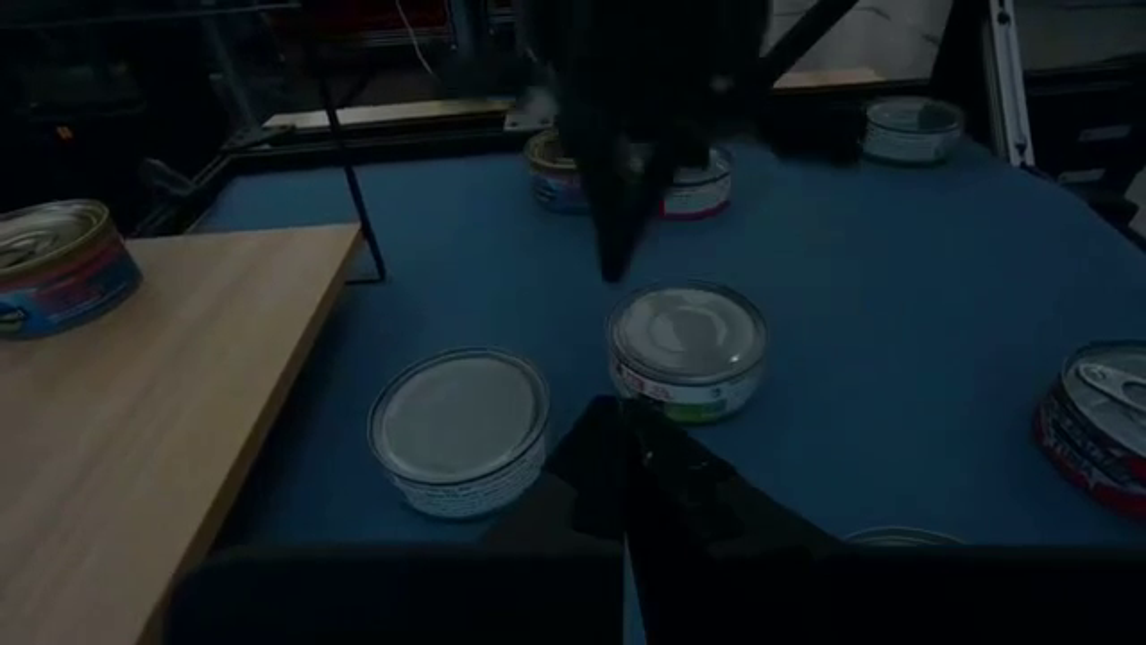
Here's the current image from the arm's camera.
Operator: Is this statement false or true: the salmon can at (1093, 409) is not to the left of the silver-lidded can at (686, 325)?
Robot: true
Operator: Is the salmon can at (1093, 409) the wrong answer to 'which is more to the left in this image, the salmon can at (1093, 409) or the silver-lidded can at (686, 325)?'
Robot: yes
